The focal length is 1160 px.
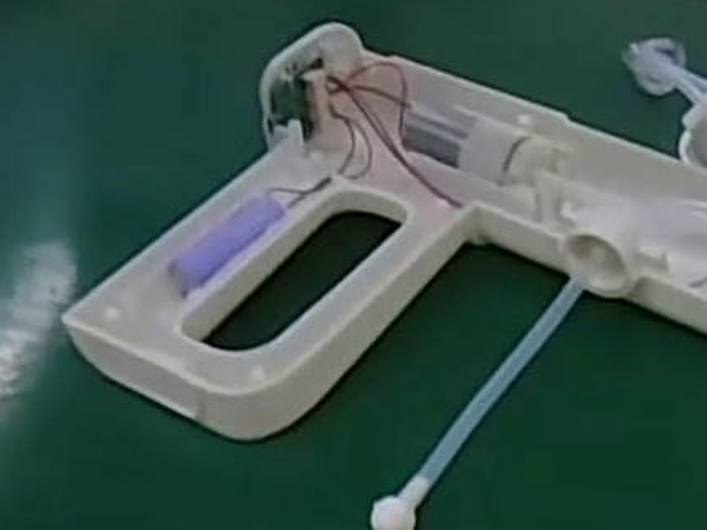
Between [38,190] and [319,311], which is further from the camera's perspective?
[38,190]

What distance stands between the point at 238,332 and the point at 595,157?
0.504 ft

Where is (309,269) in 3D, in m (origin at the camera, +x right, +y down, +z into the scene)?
(-0.016, 0.002, 0.445)

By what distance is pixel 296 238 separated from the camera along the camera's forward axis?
1.465ft

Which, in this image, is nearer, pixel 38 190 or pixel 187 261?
pixel 187 261

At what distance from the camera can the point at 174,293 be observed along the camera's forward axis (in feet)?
1.39

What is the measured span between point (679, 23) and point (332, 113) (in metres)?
0.20

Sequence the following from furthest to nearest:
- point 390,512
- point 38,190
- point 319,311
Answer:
point 38,190 > point 319,311 > point 390,512

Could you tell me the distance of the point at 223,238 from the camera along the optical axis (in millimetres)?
439

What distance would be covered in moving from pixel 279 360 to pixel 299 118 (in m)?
0.13

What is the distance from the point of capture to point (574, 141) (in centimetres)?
45.6

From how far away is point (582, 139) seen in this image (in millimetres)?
456

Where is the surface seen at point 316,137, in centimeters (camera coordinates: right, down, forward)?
(-1.5, -5.4, 49.4)

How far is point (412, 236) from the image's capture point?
42.6 centimetres

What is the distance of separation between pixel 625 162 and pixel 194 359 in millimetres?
182

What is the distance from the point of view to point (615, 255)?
40.3 centimetres

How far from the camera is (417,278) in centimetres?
42.8

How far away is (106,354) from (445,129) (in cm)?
15.4

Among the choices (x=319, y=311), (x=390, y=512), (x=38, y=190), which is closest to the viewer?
(x=390, y=512)

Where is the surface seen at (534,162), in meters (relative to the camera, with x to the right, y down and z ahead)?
(0.070, -0.039, 0.443)

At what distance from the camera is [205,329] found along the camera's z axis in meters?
0.42

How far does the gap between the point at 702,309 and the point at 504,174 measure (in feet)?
0.30
